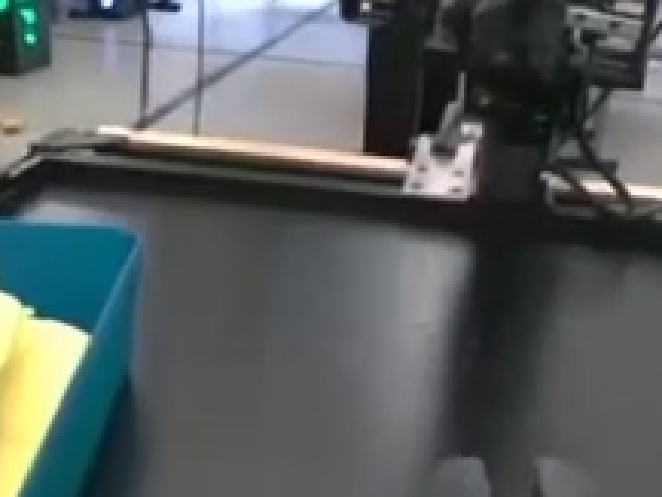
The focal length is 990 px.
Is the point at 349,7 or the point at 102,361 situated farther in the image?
the point at 349,7

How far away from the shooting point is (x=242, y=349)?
0.53 m

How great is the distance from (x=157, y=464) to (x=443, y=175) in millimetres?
432

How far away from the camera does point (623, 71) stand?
569 millimetres

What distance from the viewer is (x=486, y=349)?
547 mm

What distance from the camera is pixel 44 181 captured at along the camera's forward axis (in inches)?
30.74

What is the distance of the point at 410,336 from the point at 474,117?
0.858 ft

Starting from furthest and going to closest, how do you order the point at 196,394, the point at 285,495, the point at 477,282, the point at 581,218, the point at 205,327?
the point at 581,218, the point at 477,282, the point at 205,327, the point at 196,394, the point at 285,495

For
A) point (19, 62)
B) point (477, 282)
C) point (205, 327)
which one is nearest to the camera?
point (205, 327)

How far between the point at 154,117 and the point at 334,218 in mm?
3605

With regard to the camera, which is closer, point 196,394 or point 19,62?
point 196,394

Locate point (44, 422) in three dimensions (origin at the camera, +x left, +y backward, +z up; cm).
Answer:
(11.0, -38.8, -6.8)

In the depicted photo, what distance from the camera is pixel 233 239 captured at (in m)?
0.69

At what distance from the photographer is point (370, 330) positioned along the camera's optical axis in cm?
56.2

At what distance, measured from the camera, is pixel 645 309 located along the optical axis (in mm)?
611

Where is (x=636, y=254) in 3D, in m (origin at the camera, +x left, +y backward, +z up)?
(-0.223, -0.706, -0.005)

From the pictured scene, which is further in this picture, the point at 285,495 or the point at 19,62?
the point at 19,62

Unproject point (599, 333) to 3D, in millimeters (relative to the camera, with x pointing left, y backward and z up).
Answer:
(-160, -572, -51)

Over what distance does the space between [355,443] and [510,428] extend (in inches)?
3.03

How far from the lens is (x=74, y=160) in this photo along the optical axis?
79.5cm

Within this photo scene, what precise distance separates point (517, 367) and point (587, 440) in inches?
3.11

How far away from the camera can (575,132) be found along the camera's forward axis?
0.75m

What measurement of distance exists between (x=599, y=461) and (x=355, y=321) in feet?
0.59
